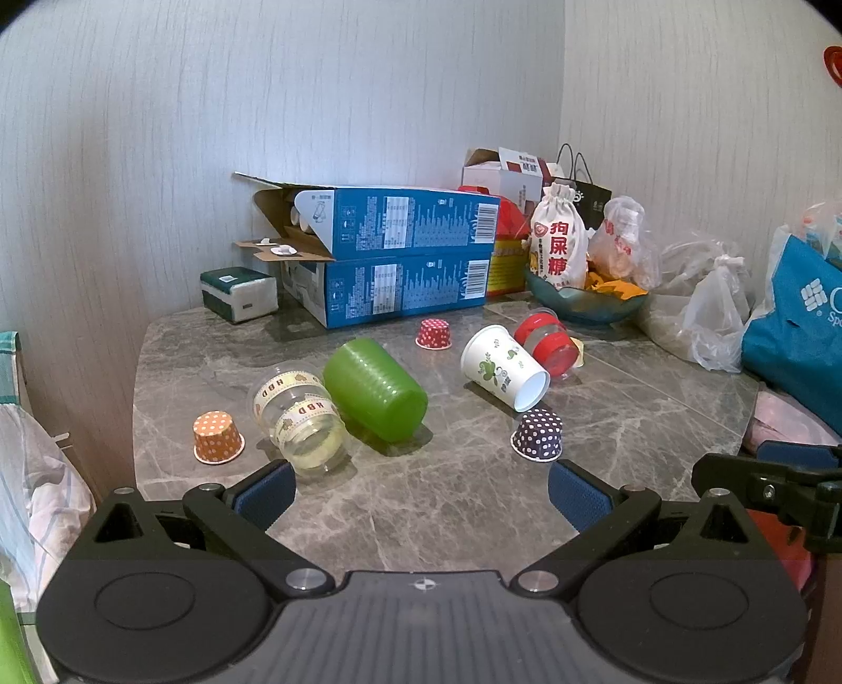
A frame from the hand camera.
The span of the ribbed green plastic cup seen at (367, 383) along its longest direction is 3.9 in.
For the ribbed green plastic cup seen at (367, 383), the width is 2.5 in.
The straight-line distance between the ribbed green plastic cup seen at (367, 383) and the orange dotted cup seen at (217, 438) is 5.4 in.
